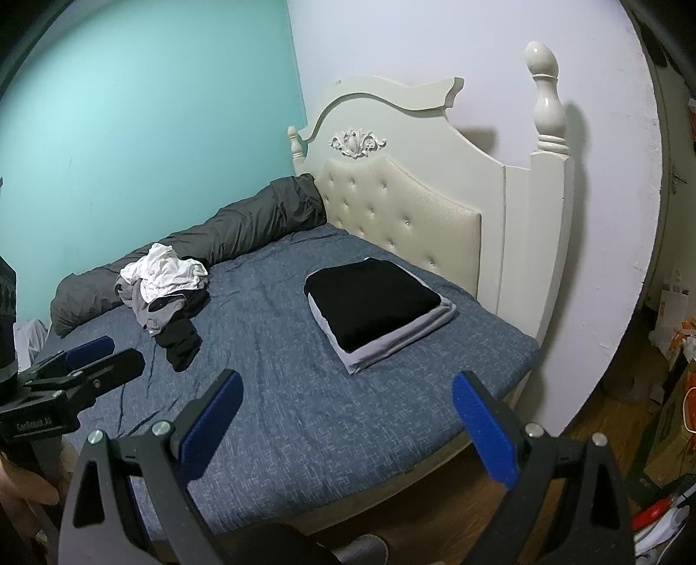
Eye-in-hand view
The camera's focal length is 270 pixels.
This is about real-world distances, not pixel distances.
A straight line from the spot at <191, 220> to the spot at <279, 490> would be 1475 millimeters long.
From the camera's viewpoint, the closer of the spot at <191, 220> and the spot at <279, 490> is the spot at <279, 490>.
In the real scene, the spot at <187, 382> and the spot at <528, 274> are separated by 841 millimeters, point to point.
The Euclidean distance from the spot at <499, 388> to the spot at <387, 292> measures 315 millimeters.
